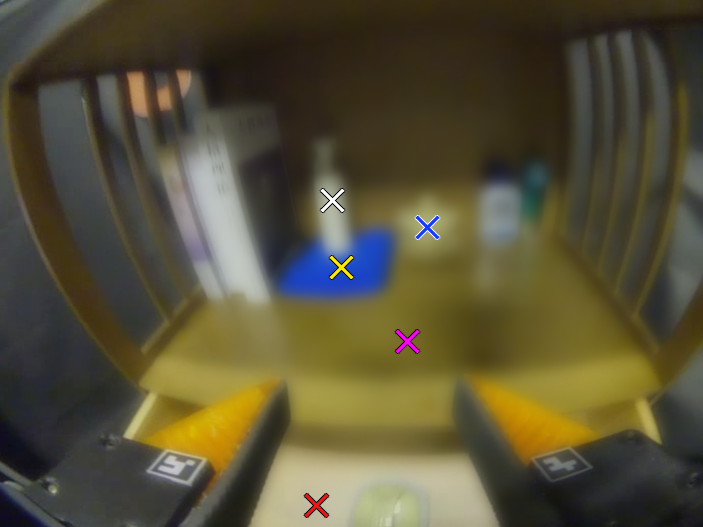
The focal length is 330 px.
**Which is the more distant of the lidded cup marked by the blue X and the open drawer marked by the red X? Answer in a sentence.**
Of the pair the lidded cup marked by the blue X and the open drawer marked by the red X, the one farther out is the lidded cup.

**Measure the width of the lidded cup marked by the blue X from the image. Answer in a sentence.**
To grasp the lidded cup marked by the blue X, the gripper must open about 3.4 inches.

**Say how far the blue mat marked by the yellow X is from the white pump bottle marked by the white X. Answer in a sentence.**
Taking depth into account, the blue mat marked by the yellow X and the white pump bottle marked by the white X are 4.2 inches apart.

